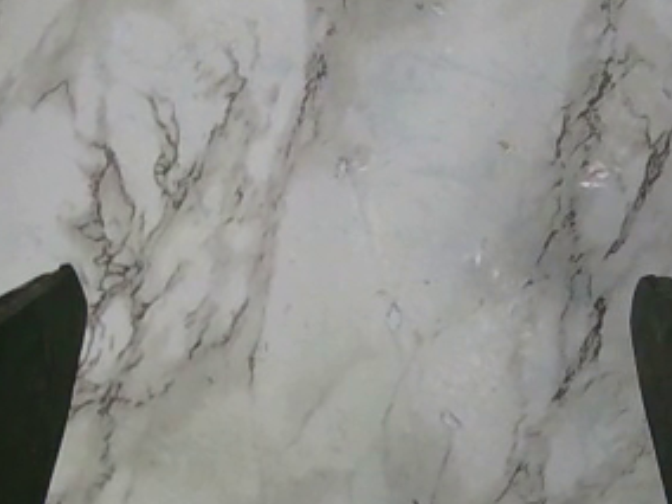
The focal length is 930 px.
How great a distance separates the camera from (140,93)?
29.0 centimetres

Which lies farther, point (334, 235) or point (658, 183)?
point (334, 235)

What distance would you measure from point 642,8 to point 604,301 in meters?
0.072

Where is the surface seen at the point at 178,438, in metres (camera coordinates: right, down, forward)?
(-0.049, 0.058, 0.300)

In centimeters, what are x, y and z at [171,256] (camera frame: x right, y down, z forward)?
(-5.0, 0.1, 29.2)

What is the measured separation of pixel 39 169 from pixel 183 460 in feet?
0.351

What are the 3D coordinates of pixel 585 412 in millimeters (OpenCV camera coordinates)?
(63, 41, 235)

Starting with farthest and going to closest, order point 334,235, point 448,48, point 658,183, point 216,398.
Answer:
point 216,398
point 334,235
point 448,48
point 658,183

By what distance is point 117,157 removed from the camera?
11.72 inches

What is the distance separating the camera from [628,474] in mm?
231

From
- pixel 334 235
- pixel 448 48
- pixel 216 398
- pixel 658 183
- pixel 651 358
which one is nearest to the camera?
pixel 651 358

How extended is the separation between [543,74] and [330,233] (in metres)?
0.075

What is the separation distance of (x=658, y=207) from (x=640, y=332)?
0.269 feet

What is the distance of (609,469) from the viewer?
0.234 m

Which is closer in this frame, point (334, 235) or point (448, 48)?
point (448, 48)

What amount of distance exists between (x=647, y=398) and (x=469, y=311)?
0.105 m

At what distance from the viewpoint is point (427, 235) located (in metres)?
0.249

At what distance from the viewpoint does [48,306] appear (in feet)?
0.452

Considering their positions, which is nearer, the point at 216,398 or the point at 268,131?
the point at 268,131

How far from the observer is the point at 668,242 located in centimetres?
21.9

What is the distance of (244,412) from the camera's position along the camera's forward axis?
286mm

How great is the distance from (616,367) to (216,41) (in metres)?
0.146

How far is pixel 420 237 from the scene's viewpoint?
0.822 feet
